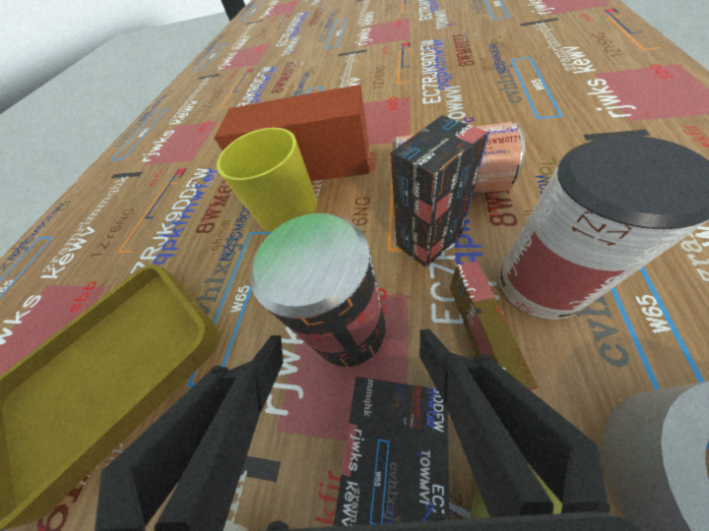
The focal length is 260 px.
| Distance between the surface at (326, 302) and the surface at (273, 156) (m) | 0.261 |
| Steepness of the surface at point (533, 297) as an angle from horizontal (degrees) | 90 |
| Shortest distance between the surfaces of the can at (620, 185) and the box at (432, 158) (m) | 0.048 |
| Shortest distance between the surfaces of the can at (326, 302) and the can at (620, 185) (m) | 0.105 |
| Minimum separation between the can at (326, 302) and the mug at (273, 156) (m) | 0.109 |
